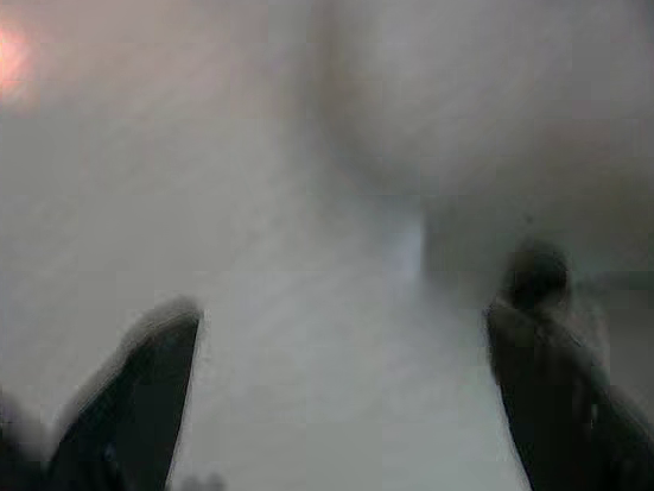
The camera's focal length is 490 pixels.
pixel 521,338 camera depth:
4 in.
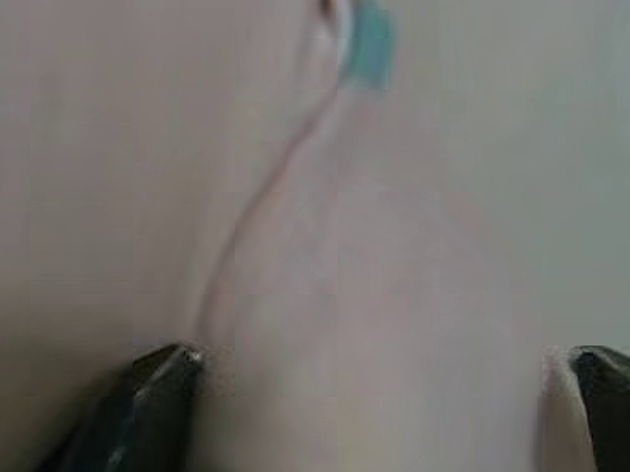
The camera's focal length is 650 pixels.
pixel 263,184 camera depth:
4 in.
